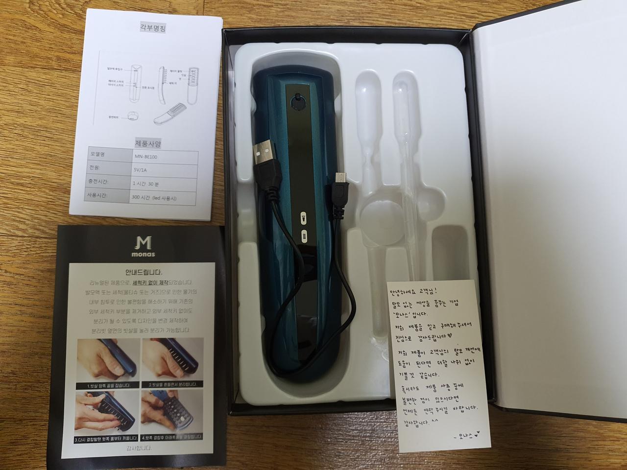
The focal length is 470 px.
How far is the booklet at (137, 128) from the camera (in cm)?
30.6
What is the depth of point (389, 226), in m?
0.265
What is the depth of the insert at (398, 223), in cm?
28.9
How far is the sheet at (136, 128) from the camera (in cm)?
30.6
